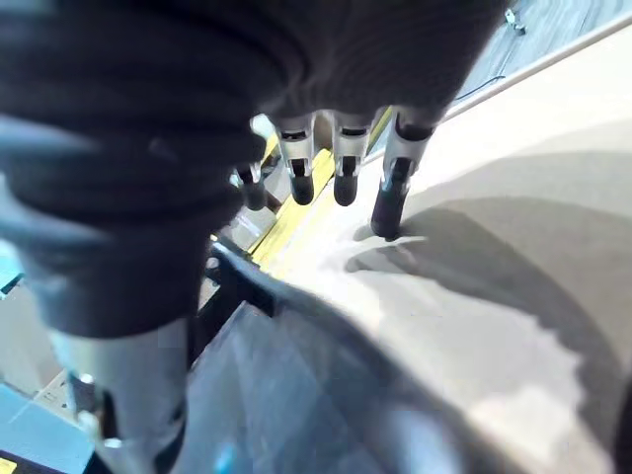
Based on this photo, what's the distance between the point at (542, 386) and the point at (327, 411), in cm? Answer: 7.3
Please report the distance between the lens and the point at (542, 386). [cm] Answer: 8.2
Less than 20 centimeters from the camera: is that where the point at (490, 275) is? Return a boolean. Answer: true
how far away is the point at (115, 423) from the camera in this shot
[cm] Answer: 8.6
I need to know which is nearer the camera, the point at (52, 79) or the point at (416, 108). Answer: point at (52, 79)
